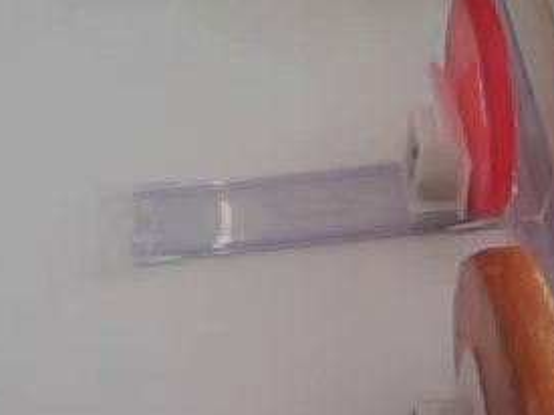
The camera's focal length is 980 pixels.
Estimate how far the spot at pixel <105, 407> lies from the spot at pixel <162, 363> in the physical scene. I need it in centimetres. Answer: 2.5 cm
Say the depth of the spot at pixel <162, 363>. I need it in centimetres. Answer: 35.6 cm
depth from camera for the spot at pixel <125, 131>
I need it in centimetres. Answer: 41.9 cm
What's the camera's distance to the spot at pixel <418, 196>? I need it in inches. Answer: 14.8 in
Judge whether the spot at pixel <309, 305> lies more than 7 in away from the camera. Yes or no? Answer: yes
